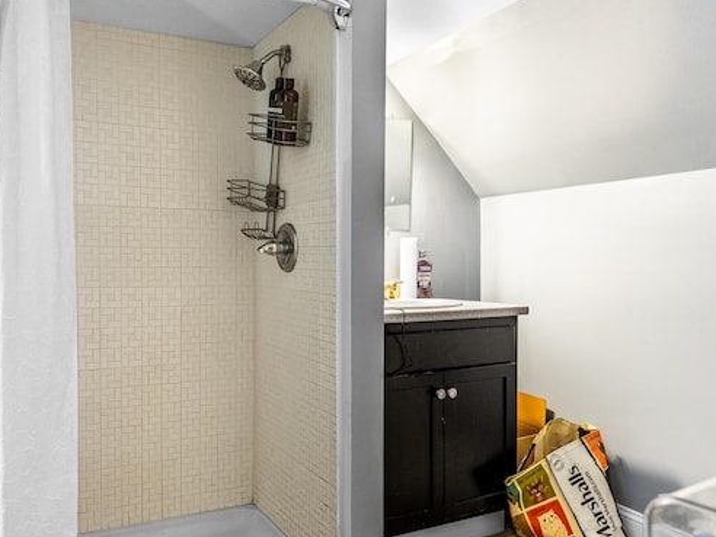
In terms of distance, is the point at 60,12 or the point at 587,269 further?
the point at 587,269

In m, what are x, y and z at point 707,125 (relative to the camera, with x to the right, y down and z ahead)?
(1.21, -0.49, 2.37)

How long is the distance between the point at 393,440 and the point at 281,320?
613 mm

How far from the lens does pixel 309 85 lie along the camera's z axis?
2.33 m

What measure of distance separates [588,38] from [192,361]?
1.94 metres

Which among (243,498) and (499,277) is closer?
(243,498)

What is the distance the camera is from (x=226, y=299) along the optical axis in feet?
9.00

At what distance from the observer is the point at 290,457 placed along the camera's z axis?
2.45 meters

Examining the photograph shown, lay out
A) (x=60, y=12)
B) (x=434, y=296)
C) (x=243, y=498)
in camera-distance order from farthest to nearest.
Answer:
(x=434, y=296)
(x=243, y=498)
(x=60, y=12)

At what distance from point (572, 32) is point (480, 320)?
112cm

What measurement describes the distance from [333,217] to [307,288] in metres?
0.31

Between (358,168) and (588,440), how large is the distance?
1474mm

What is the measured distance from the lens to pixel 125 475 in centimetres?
253

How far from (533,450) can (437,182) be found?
135cm

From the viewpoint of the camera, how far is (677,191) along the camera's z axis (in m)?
2.60

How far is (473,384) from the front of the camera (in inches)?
103

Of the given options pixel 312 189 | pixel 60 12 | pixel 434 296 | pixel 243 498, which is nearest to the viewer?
pixel 60 12

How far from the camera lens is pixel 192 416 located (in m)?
2.66

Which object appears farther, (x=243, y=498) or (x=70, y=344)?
(x=243, y=498)

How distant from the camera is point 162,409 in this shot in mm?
2602

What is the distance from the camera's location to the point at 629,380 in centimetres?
276

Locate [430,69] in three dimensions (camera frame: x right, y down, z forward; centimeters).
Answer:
(33, -91, 304)

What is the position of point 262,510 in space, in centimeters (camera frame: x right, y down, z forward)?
(-39, 100, 270)
